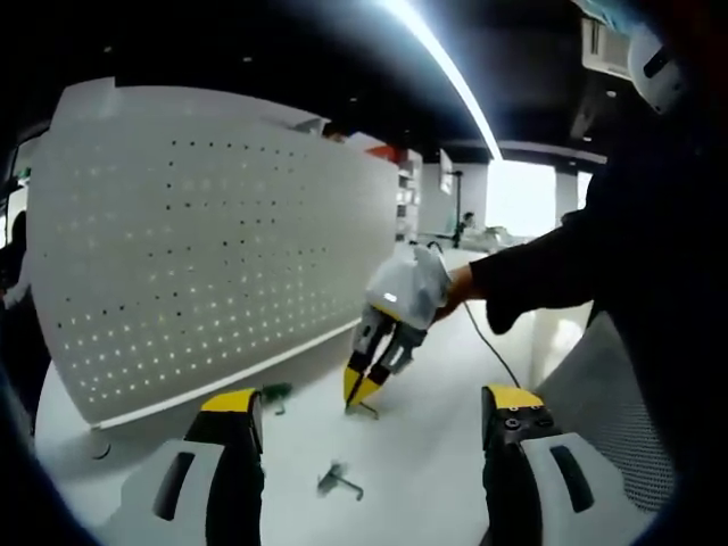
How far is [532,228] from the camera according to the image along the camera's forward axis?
4.08m

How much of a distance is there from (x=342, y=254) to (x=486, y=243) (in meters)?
3.16

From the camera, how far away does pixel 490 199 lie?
4488 mm

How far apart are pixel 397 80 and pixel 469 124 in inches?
72.79

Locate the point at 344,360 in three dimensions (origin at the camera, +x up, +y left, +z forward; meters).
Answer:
(-0.139, 0.043, 0.398)

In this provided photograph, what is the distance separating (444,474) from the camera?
182 millimetres

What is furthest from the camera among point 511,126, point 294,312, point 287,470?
point 511,126

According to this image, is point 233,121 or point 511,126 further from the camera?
point 511,126

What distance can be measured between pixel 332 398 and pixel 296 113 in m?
3.40

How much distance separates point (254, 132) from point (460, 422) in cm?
47.0

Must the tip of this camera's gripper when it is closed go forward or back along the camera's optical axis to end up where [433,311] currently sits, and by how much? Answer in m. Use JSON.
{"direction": "forward", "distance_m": 0.107}

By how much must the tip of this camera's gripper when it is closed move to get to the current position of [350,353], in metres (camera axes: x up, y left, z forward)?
(-0.084, 0.030, 0.297)

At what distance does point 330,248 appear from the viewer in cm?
42.8

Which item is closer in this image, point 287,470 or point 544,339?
point 287,470

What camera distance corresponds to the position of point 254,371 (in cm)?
33.3

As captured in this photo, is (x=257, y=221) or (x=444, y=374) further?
(x=444, y=374)

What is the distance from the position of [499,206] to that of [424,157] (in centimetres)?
203.4

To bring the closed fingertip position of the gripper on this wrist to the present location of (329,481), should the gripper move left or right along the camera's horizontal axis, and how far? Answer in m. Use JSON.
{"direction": "left", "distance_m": 0.037}

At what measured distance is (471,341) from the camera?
0.46 metres

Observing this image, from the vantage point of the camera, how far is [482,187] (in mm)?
4512

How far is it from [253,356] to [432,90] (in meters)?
3.53

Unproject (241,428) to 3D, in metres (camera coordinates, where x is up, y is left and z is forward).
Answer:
(-0.054, 0.046, 0.066)

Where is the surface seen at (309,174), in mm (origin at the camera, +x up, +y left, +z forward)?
(166, 95, 354)

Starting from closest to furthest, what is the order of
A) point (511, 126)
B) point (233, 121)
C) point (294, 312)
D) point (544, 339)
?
point (233, 121) < point (294, 312) < point (544, 339) < point (511, 126)

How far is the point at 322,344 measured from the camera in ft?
1.46

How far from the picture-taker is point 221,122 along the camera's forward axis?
8.40 inches

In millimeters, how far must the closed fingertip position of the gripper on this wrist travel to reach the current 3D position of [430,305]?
119
